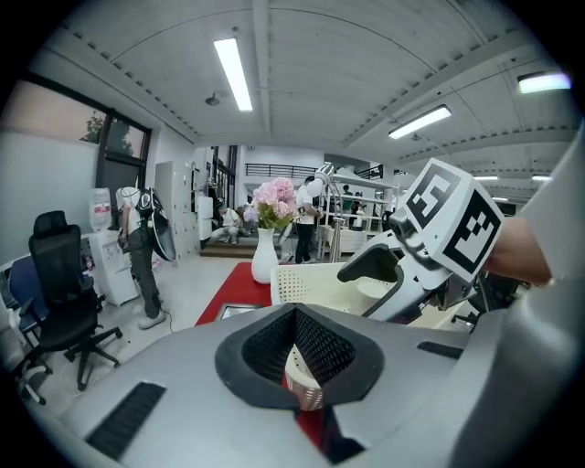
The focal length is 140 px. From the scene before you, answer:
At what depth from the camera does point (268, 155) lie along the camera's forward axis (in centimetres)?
452.9

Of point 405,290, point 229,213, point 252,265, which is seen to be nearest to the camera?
point 405,290

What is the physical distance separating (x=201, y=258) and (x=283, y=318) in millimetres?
3067

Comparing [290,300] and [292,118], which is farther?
[292,118]

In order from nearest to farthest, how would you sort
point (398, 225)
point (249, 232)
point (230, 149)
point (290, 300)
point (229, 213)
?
point (398, 225)
point (290, 300)
point (229, 213)
point (249, 232)
point (230, 149)

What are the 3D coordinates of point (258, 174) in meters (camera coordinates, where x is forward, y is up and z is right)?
(4.672, 2.292, -1.238)

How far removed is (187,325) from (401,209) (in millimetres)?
1636

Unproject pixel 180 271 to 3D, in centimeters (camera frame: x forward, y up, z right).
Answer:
(188.8, -55.6, -184.6)

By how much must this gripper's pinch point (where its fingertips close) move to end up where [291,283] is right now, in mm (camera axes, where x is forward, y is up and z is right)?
(211, -58, -11)

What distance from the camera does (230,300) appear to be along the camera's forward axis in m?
0.373

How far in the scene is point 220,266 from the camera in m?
2.284

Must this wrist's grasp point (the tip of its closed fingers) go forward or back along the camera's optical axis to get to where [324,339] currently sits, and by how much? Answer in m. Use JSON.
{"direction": "back", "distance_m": 0.044}

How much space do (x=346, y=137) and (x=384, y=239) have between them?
3654 mm

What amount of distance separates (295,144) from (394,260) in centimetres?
356.6

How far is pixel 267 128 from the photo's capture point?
2.351m

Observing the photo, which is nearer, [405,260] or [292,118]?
[405,260]

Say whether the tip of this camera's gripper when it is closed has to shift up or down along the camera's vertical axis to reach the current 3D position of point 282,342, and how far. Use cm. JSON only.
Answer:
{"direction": "down", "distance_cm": 2.0}

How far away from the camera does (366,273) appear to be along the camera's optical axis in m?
0.197

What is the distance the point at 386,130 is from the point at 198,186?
4082 millimetres

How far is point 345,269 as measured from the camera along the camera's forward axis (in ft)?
0.677

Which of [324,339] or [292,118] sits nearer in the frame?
[324,339]

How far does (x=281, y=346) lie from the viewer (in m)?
0.081

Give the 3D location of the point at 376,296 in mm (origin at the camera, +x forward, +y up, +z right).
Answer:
(268, -133, 187)

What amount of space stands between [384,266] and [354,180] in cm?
320.6

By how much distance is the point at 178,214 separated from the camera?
201.7 centimetres

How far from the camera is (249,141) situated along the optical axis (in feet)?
9.200

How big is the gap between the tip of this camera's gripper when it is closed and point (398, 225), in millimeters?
122
